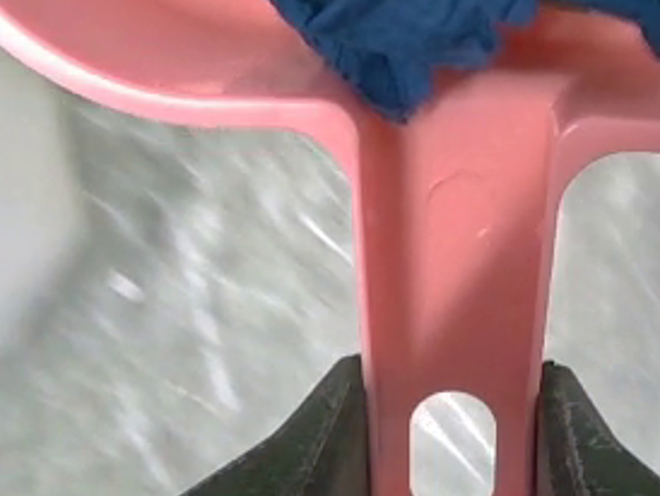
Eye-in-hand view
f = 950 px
Q1. Give a pixel on the dustpan, and its distance along the optical axis in centimeters.
A1. 458,184, 12.4 cm

